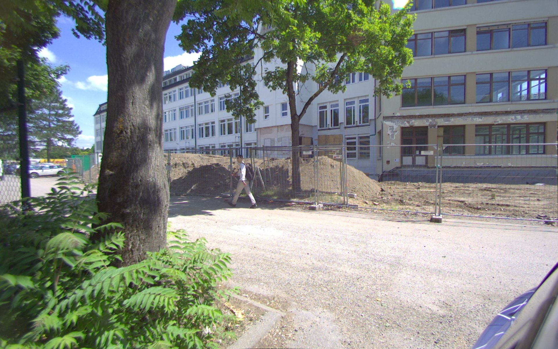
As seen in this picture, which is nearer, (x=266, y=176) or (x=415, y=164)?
(x=266, y=176)

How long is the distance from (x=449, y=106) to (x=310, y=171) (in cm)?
1706

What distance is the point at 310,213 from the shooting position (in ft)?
27.7

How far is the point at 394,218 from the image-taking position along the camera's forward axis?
7865mm

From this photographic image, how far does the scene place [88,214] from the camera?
8.39 meters

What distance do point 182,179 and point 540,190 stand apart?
18740 mm

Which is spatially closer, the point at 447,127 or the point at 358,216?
the point at 358,216

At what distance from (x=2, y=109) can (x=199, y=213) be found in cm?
591

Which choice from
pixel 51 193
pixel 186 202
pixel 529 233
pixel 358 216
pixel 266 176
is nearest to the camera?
pixel 51 193

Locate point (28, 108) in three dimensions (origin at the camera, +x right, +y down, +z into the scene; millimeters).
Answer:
(-2198, -538, 2571)

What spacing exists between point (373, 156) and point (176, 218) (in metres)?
28.1

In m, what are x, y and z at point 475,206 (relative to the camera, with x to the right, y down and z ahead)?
(6.71, 1.12, 9.70)

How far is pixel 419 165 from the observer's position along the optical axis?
25.6 m

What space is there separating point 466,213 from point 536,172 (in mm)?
21356

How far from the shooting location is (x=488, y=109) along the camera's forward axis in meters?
23.9

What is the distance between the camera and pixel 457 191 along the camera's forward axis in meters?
14.3

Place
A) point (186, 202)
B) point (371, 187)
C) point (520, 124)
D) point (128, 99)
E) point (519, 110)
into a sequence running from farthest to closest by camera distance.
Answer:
point (520, 124) → point (519, 110) → point (371, 187) → point (186, 202) → point (128, 99)

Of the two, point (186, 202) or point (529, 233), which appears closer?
point (529, 233)

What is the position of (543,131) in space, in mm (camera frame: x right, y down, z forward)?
(21634, -3119, 23295)

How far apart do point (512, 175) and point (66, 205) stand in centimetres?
3003

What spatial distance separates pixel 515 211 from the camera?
28.5 feet

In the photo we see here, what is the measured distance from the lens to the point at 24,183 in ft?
8.42

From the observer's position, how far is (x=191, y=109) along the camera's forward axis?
186 ft
